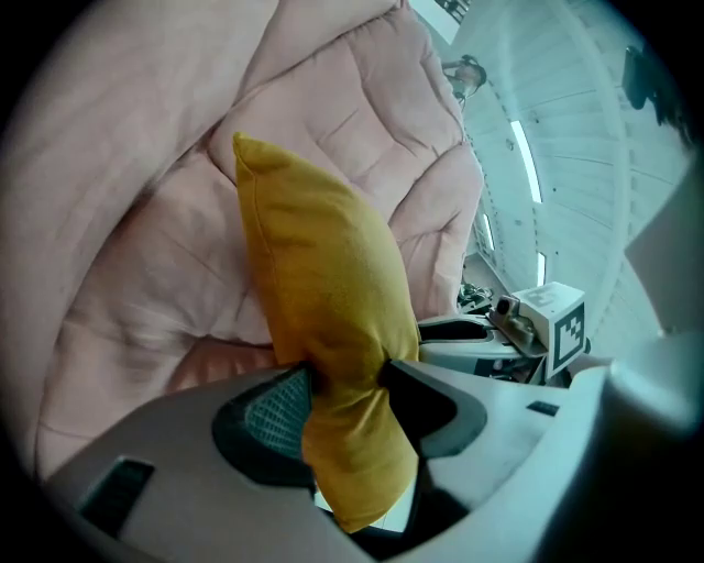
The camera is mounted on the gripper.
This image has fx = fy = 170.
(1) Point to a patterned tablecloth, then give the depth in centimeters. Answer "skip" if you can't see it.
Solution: skip
(2) How far into the scene is the spot at (x=315, y=159), counting from the camera (centimeters)? Leave out the unit.
Solution: 24.7
